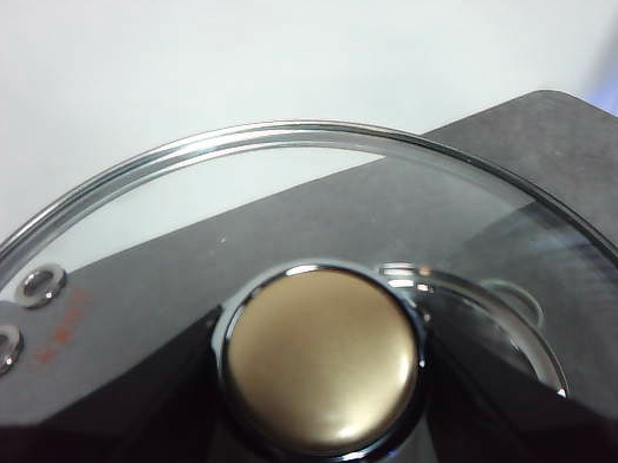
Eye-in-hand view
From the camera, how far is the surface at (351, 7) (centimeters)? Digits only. 70.0
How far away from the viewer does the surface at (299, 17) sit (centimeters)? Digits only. 66.7
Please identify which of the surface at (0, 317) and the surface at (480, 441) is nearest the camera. surface at (480, 441)
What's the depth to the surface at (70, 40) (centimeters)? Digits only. 54.0
